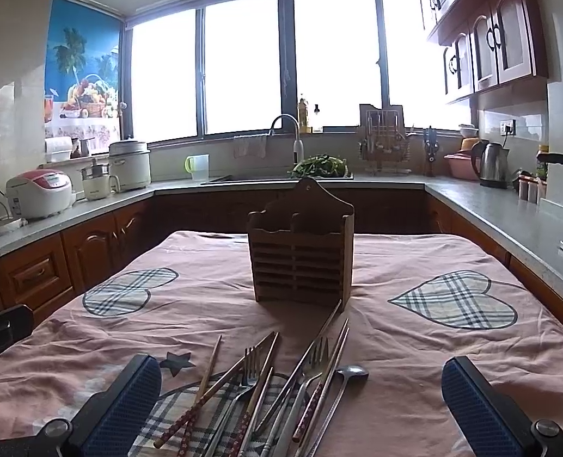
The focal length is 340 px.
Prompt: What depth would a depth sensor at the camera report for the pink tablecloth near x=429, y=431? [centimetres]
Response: 23 cm

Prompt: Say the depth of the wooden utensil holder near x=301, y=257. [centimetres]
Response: 47 cm

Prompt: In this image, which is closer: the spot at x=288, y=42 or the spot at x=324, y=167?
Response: the spot at x=324, y=167

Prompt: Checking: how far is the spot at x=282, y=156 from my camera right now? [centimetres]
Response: 211 cm

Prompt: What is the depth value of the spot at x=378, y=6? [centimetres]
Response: 194 cm

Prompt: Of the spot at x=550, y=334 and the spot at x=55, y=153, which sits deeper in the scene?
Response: the spot at x=55, y=153

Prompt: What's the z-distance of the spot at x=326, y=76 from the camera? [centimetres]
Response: 216 cm

